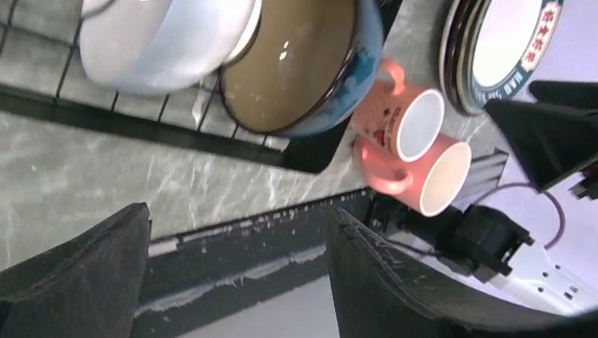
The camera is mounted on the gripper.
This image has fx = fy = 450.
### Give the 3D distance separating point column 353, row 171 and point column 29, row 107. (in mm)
379 millimetres

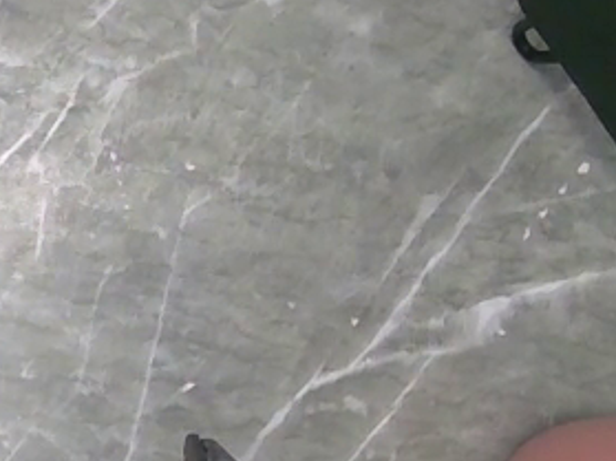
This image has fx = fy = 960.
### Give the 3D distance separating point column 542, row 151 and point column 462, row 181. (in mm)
30 millimetres

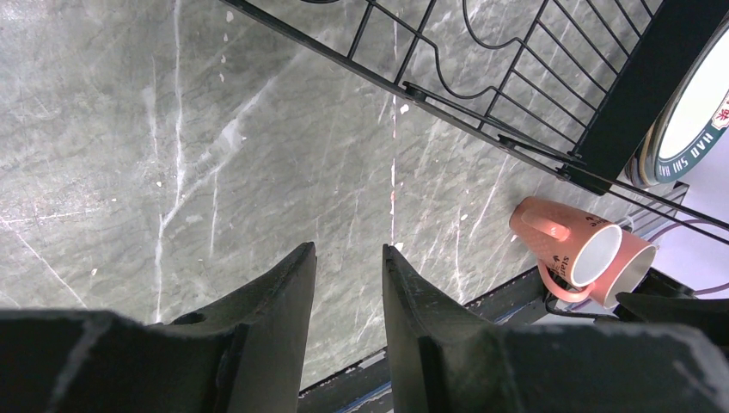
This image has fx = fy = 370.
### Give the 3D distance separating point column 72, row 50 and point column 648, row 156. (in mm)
499 millimetres

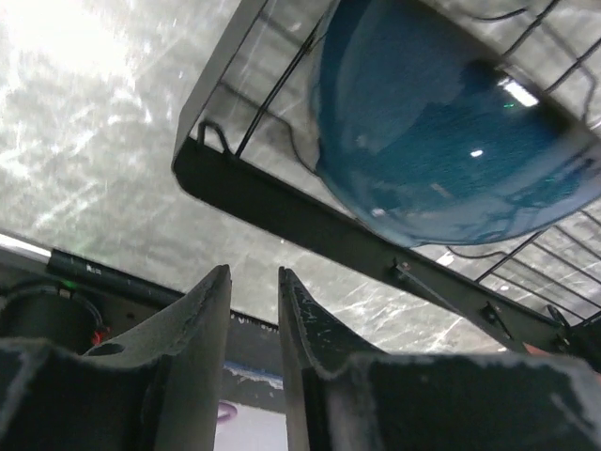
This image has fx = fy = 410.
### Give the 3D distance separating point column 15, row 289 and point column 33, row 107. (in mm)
134 millimetres

